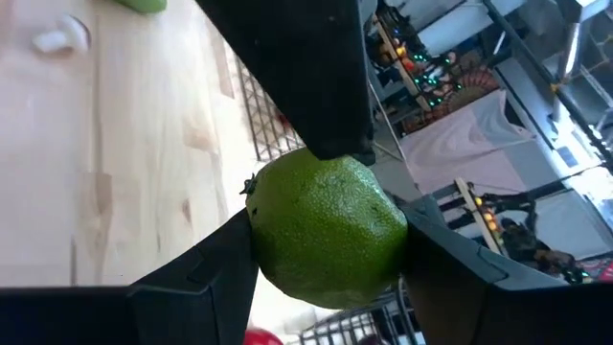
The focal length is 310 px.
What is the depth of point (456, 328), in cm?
7.0
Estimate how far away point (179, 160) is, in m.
0.289
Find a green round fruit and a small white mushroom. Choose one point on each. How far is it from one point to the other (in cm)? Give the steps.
Green round fruit: at (329, 224), depth ≈ 8.2 cm
Small white mushroom: at (69, 36), depth ≈ 24.1 cm
Offset in the image plane ≈ 22.5 cm
Depth offset = 24.1 − 8.2 = 15.9 cm
Straight-line distance = √(offset in the image plane² + depth offset²) = √(22.5² + 15.9²) = 27.6 cm
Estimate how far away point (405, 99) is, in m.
3.574
